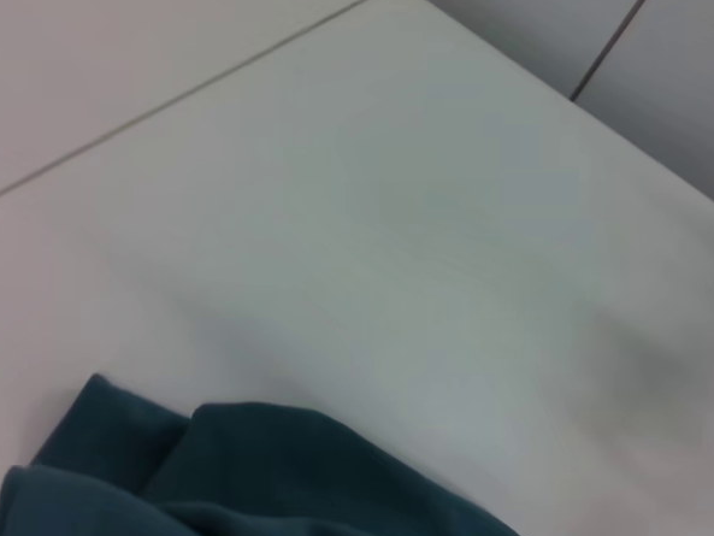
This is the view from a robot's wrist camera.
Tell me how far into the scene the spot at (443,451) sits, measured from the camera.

~39.9 centimeters

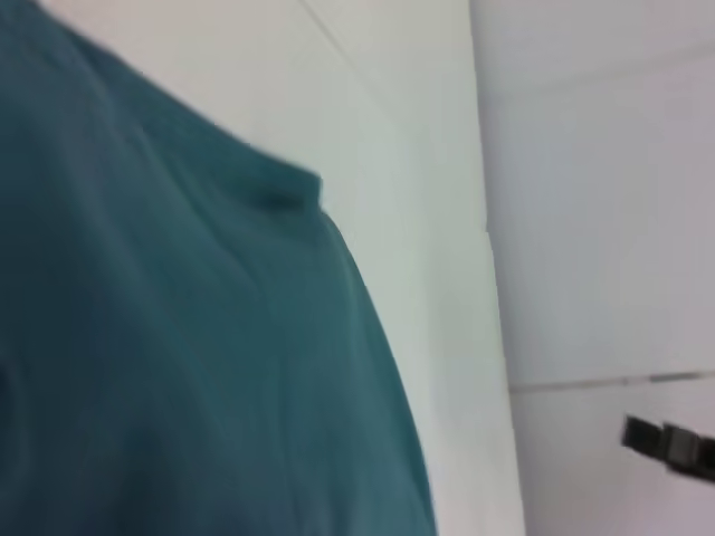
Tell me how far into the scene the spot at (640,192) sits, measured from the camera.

~83.2 centimeters

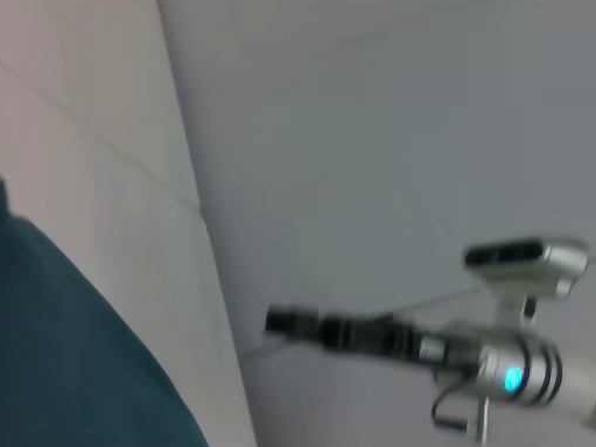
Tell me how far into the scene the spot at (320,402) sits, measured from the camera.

~88.7 centimeters

